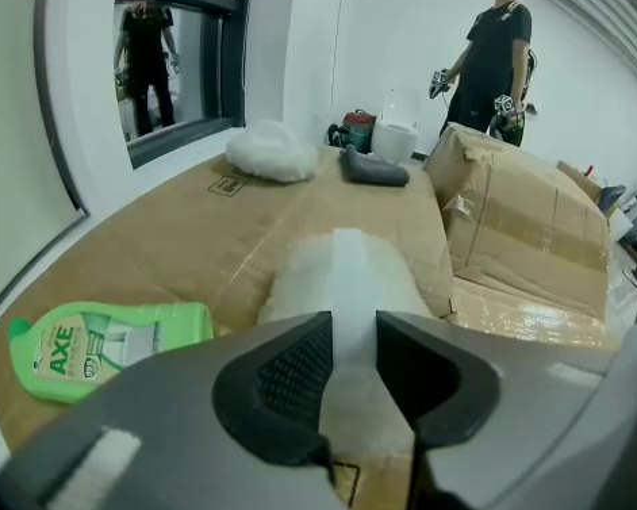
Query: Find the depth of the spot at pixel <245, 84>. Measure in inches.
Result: 31.0
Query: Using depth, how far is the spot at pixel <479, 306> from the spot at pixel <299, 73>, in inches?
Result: 48.4
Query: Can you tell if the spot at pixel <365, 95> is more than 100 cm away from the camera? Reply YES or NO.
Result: YES
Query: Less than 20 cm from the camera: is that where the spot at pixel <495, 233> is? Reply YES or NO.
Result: NO
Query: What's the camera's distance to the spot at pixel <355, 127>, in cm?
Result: 171.6
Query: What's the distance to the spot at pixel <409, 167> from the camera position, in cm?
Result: 46.1
